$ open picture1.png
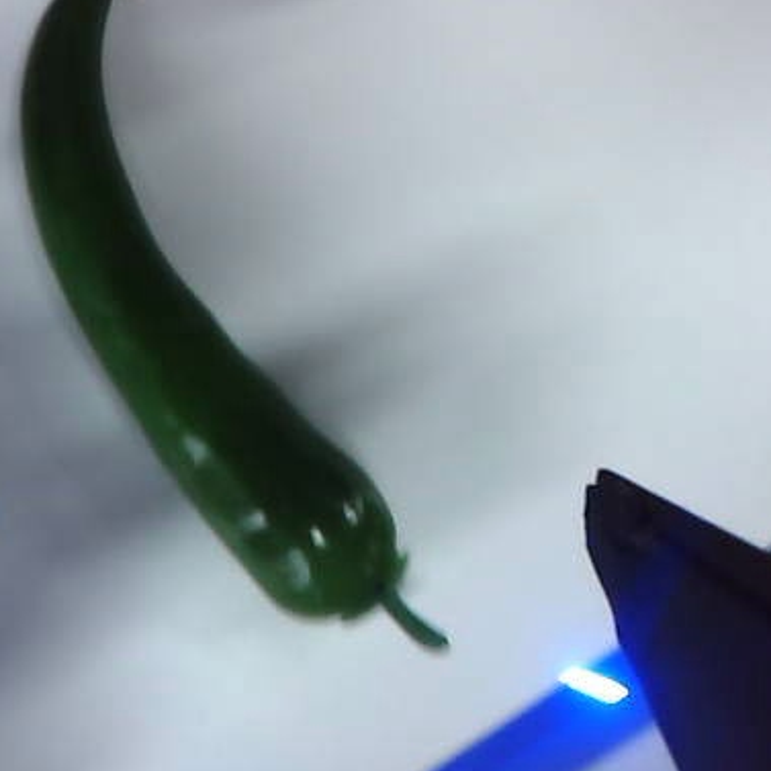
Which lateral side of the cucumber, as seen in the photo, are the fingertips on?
right
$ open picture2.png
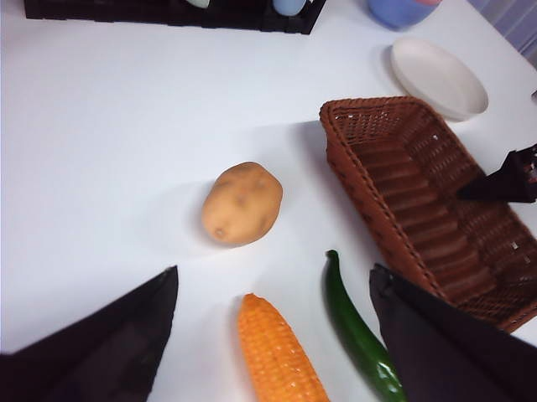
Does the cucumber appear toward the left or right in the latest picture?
right
